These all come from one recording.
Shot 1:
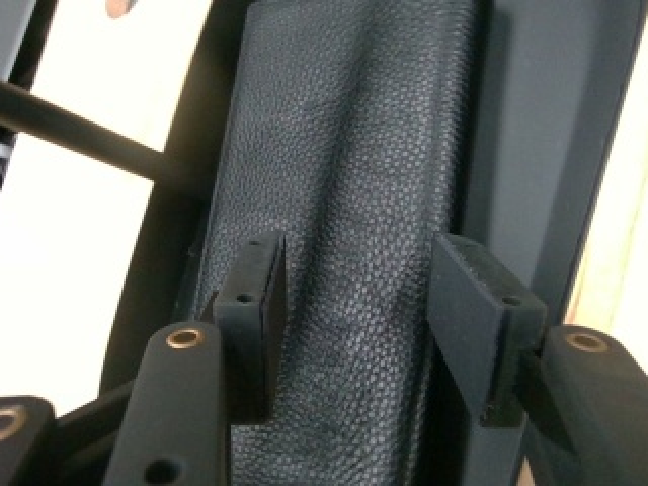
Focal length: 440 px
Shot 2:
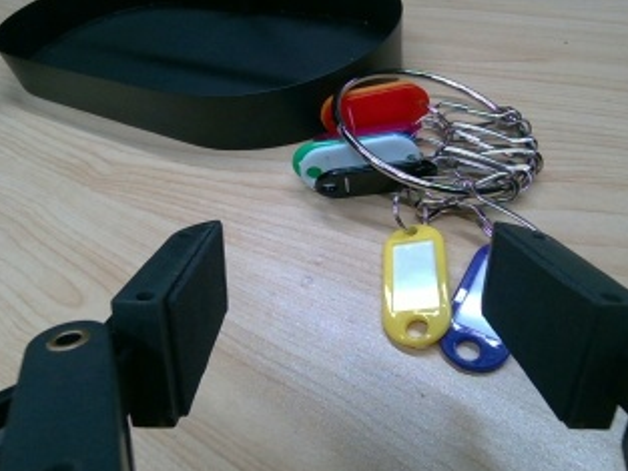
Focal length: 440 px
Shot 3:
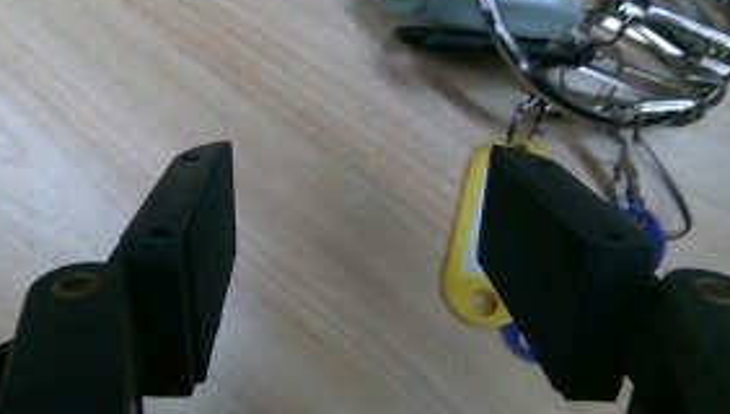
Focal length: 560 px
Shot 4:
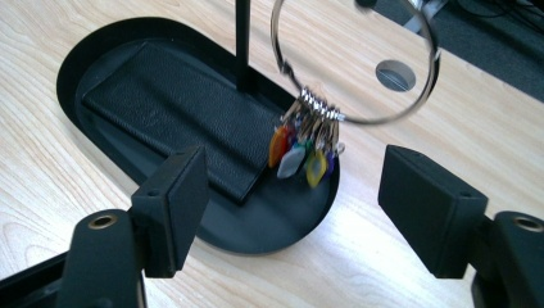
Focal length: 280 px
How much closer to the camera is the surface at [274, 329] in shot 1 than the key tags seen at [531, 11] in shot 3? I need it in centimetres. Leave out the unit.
4.2
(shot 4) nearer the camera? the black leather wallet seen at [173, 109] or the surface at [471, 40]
black leather wallet seen at [173, 109]
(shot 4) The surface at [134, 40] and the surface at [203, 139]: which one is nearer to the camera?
surface at [203, 139]
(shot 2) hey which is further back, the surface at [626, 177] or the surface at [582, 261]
surface at [626, 177]
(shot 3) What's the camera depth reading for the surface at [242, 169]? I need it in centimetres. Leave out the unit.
14.3
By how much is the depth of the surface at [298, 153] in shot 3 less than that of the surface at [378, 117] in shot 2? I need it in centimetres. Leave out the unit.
5.2
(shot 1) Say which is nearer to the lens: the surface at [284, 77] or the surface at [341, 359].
surface at [341, 359]
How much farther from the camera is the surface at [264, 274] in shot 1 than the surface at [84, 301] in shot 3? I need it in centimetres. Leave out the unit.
2.5
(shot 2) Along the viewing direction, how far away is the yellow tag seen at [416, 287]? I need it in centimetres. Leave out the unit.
14.1
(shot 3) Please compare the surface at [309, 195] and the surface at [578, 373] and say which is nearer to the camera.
surface at [578, 373]
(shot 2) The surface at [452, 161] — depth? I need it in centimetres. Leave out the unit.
17.1
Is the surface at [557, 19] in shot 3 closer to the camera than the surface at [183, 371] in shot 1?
No
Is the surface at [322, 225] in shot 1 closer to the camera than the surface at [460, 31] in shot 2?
Yes
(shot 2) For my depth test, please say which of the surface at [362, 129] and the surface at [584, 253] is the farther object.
surface at [362, 129]
